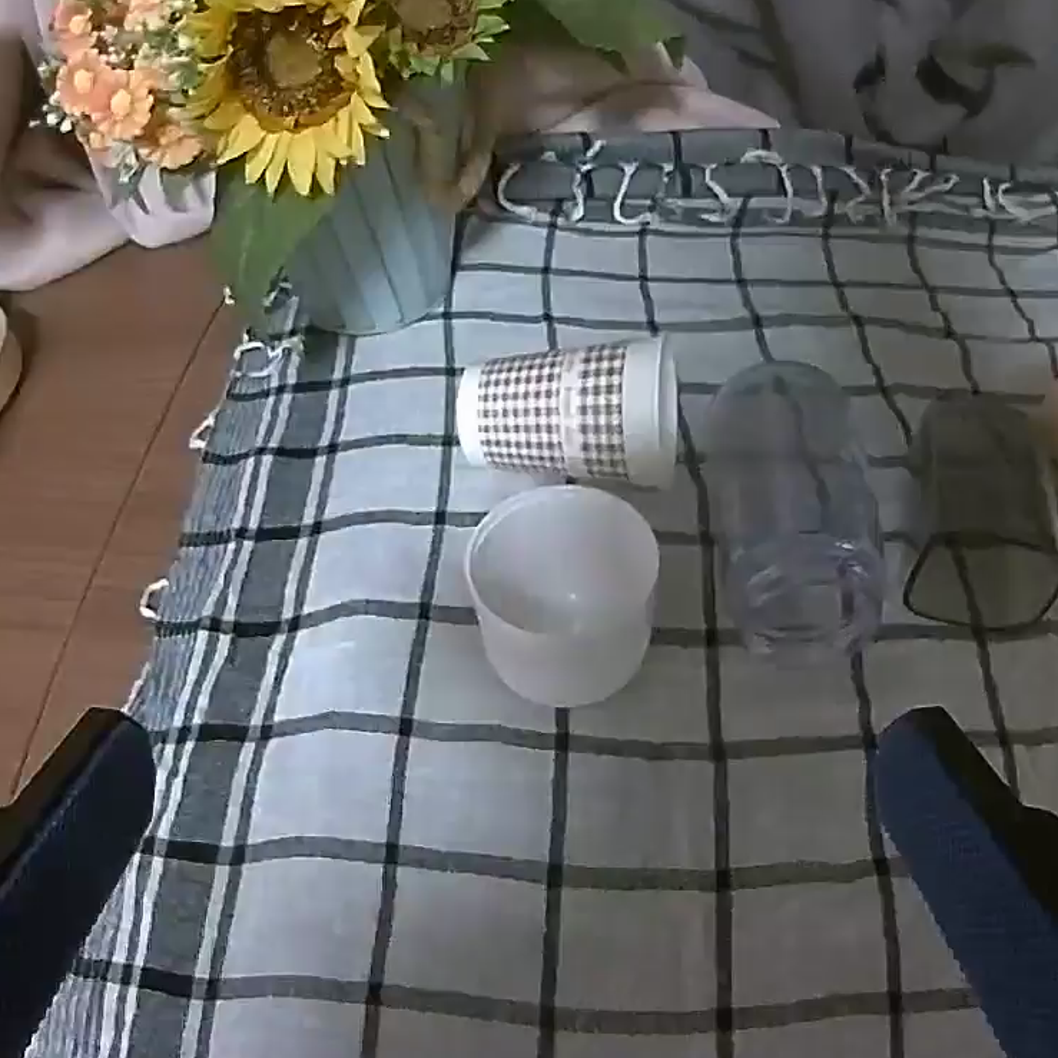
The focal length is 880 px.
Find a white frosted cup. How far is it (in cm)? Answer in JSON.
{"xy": [560, 569], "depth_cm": 31.7}
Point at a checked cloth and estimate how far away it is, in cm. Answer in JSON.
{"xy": [448, 988], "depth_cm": 25.8}
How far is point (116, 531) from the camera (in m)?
0.421
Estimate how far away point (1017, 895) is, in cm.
6.6
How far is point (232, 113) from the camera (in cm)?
33.1
